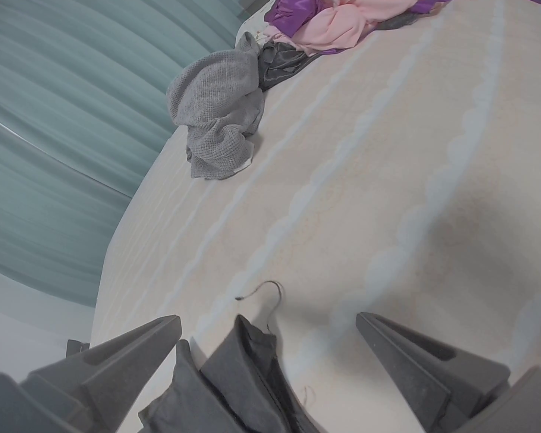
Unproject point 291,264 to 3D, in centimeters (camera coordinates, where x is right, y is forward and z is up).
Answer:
(1.4, 12.9, -3.3)

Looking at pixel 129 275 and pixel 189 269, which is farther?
pixel 129 275

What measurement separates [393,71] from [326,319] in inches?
8.45

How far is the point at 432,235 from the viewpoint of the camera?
0.263 feet

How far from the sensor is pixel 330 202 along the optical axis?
130 mm

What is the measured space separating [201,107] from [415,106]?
0.223 meters

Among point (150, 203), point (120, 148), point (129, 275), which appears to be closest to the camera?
point (129, 275)

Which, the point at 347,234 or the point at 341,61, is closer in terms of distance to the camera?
the point at 347,234

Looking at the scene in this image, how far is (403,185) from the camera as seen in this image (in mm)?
100

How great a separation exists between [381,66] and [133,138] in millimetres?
1469

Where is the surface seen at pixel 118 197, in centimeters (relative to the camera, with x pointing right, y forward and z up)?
(-117.6, 124.2, 15.5)

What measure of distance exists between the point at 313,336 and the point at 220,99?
26.8cm

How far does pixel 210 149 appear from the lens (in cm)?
20.4

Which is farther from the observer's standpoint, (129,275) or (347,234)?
(129,275)

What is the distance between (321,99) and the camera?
0.188 m

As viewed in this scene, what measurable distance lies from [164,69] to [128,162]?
0.686 m

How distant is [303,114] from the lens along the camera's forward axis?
197mm

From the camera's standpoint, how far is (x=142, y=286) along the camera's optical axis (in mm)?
301

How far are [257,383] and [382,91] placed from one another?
23.4 cm

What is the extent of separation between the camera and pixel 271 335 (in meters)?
0.111

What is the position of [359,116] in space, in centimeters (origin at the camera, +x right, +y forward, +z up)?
(7.5, 14.4, 8.4)

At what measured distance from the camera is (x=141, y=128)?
109.3cm

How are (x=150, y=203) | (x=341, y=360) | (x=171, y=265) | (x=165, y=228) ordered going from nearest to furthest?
(x=341, y=360), (x=171, y=265), (x=165, y=228), (x=150, y=203)
